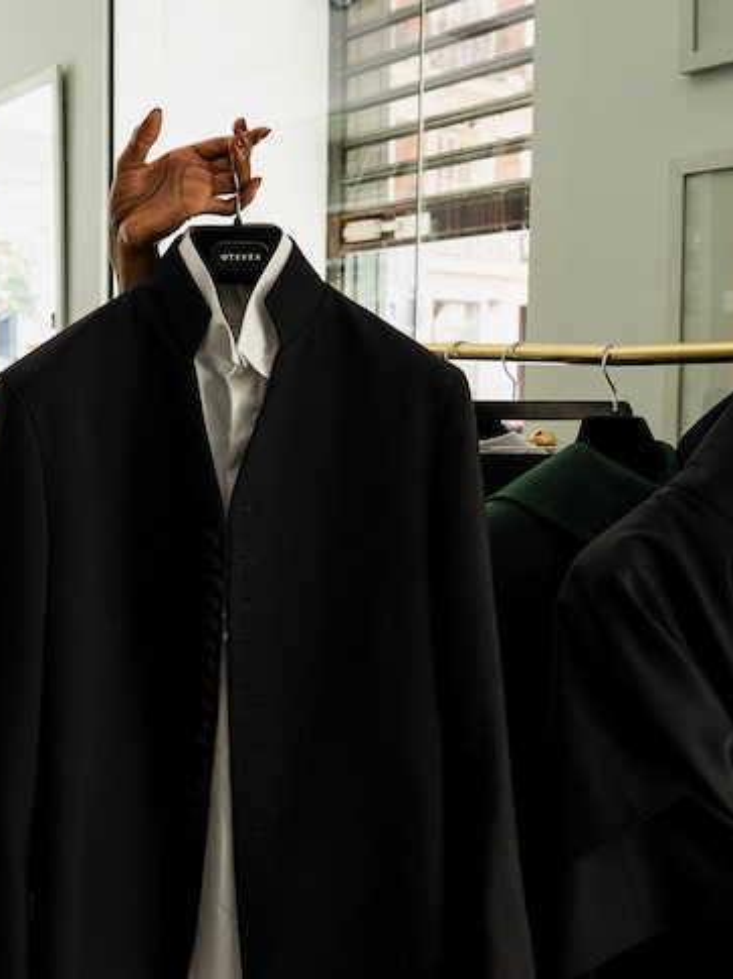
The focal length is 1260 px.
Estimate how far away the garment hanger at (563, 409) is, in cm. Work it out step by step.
Edges: (481, 430), (631, 406)
True size ≈ 17.3 cm
Size in pixels = √((631 - 481)² + (430 - 406)²) = 152 px
Distance from the camera = focal length × true size / size in pixels = 1260 × 17.3 / 152 = 143.4 cm
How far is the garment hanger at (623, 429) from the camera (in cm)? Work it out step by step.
Edges: (594, 361), (660, 481)
True size ≈ 14.5 cm
Size in pixels = √((660 - 594)² + (481 - 361)²) = 137 px
Distance from the camera = focal length × true size / size in pixels = 1260 × 14.5 / 137 = 133.4 cm
